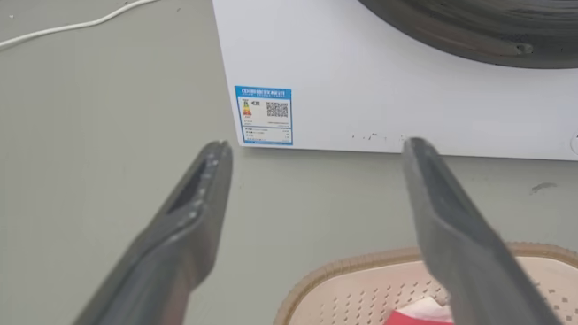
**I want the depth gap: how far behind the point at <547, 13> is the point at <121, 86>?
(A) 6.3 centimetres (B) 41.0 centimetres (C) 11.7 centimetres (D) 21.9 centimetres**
(B)

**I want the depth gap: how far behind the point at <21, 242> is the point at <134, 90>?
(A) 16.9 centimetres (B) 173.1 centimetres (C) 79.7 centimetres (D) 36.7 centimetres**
(A)

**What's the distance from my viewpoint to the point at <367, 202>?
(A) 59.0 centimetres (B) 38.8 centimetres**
(A)

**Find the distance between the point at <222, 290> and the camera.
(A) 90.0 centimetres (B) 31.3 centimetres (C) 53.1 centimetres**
(C)

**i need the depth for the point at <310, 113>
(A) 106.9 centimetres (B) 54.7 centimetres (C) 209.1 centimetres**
(B)

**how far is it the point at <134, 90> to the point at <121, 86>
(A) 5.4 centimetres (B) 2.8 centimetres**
(B)

